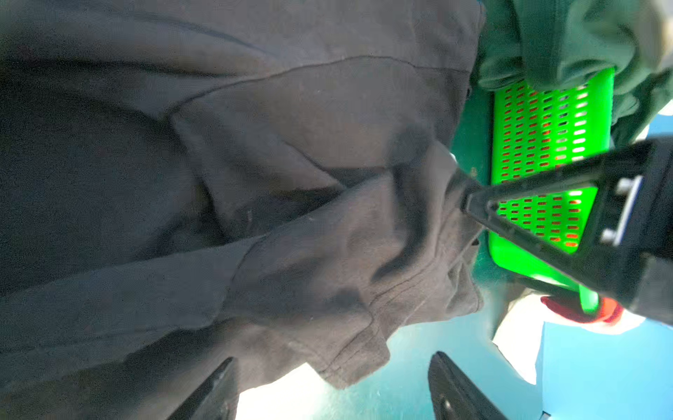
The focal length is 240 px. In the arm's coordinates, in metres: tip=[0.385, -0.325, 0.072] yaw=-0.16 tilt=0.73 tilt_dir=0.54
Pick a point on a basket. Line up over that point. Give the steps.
Basket: at (550, 126)
Spot straight below the gripper: (300, 328)
Error right in the image ≈ 0.243 m
Error up in the image ≈ 0.130 m
Image right, in the arm's axes = (cos(yaw), sin(yaw)) = (cos(-0.16), sin(-0.16)) = (0.987, -0.159)
Image up, in the arm's axes = (-sin(yaw), cos(yaw)) = (0.159, 0.987)
Move = error right · image right + error up · image up = 0.243 · (0.987, -0.159) + 0.130 · (0.159, 0.987) = (0.261, 0.090) m
New position = tip + move = (0.385, -0.325) + (0.261, 0.090) = (0.646, -0.235) m
Distance to move = √(0.261² + 0.090²) = 0.276 m
Lined up already (within 0.02 m)? 0.276 ≥ 0.02, so no
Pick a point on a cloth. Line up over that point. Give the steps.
Cloth: at (235, 182)
Spot straight below the gripper: (300, 328)
Error right in the image ≈ -0.026 m
Error up in the image ≈ 0.068 m
Image right, in the arm's axes = (cos(yaw), sin(yaw)) = (cos(-0.16), sin(-0.16)) = (0.987, -0.159)
Image up, in the arm's axes = (-sin(yaw), cos(yaw)) = (0.159, 0.987)
Move = error right · image right + error up · image up = -0.026 · (0.987, -0.159) + 0.068 · (0.159, 0.987) = (-0.015, 0.071) m
New position = tip + move = (0.385, -0.325) + (-0.015, 0.071) = (0.370, -0.254) m
Distance to move = √((-0.015)² + 0.071²) = 0.073 m
Lined up already (within 0.02 m)? 0.073 ≥ 0.02, so no
